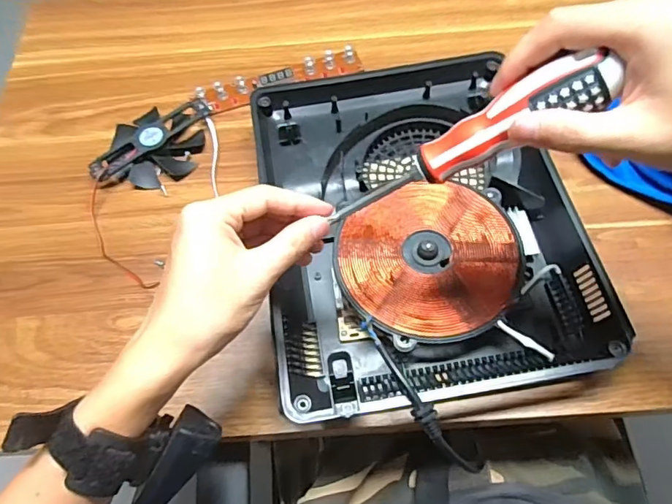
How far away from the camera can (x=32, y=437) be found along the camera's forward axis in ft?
0.900

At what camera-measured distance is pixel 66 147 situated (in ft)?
1.802

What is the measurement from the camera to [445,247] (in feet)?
1.420

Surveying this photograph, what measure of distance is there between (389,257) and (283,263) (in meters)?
0.145

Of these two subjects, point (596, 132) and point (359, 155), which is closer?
point (596, 132)

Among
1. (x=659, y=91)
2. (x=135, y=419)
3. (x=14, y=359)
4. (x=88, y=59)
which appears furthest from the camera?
(x=88, y=59)

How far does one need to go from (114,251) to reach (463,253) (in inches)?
13.55

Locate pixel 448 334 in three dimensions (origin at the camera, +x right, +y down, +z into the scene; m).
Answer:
(0.089, 0.065, 0.402)

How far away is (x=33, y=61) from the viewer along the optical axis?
0.625m

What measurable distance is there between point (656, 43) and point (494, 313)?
229 mm

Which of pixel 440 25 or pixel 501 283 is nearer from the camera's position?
pixel 501 283

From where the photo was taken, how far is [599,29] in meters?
0.236

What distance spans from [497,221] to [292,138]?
226mm

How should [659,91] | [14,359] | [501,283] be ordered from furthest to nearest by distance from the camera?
[14,359], [501,283], [659,91]

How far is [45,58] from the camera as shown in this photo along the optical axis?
0.626 meters

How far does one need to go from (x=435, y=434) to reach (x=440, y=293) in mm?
112

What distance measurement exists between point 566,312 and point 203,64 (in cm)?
50.3

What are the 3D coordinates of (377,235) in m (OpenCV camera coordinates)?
(0.036, -0.014, 0.443)

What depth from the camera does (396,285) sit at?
420mm

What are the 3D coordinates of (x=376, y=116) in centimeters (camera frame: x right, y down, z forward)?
(4.2, -14.0, 52.1)

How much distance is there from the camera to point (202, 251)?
295 mm

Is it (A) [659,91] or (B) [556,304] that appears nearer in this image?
(A) [659,91]

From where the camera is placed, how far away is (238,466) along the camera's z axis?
495 millimetres
